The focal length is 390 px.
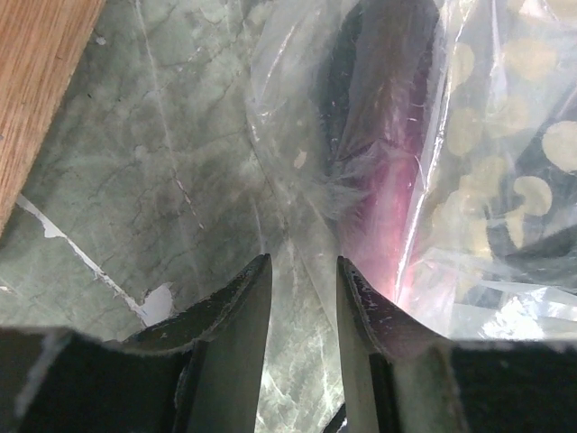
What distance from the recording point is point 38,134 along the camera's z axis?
97 mm

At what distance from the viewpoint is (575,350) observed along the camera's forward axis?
0.102 feet

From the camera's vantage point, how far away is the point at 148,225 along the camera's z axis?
0.132 meters

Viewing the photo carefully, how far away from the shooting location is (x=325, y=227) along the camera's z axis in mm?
179

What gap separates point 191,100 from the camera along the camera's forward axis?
13.3 centimetres

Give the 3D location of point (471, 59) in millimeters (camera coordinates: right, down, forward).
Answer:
(87, -75, 178)

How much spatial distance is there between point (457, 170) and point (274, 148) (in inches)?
3.71

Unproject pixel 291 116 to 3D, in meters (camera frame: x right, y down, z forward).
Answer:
(0.002, -0.040, 0.158)

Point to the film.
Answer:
(384, 135)

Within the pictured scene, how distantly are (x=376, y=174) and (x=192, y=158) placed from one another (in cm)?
7.7

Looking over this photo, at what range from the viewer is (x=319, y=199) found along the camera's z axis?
0.571 feet

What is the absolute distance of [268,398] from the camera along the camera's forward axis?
18.0 cm

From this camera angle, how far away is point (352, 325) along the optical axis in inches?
3.39

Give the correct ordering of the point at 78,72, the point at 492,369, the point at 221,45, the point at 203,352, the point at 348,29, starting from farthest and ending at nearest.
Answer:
the point at 348,29, the point at 221,45, the point at 78,72, the point at 203,352, the point at 492,369

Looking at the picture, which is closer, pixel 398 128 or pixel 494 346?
pixel 494 346

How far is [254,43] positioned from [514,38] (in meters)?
0.128

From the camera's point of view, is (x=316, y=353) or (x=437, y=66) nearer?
(x=437, y=66)

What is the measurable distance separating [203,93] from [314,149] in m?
0.053
